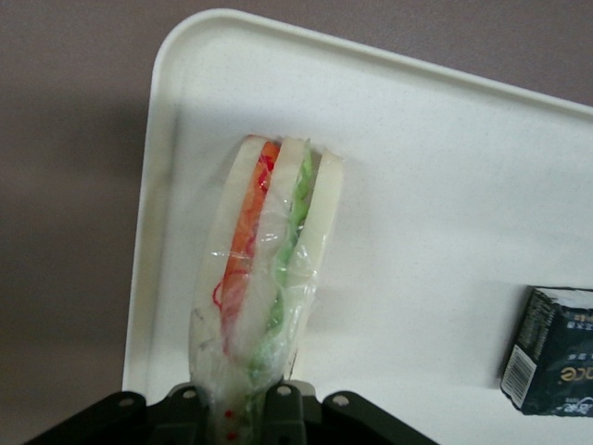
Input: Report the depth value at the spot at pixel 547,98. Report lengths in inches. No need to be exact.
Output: I'd estimate 7 inches.
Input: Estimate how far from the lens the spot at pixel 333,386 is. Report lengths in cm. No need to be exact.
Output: I'd estimate 23 centimeters.
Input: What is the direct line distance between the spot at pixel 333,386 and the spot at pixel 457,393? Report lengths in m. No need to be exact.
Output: ~0.08 meters
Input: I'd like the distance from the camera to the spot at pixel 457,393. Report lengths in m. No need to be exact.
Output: Roughly 0.23 meters from the viewpoint.
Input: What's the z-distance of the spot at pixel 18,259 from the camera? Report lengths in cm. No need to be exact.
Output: It's 20 centimeters away.
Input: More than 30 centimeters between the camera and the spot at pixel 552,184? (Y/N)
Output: N
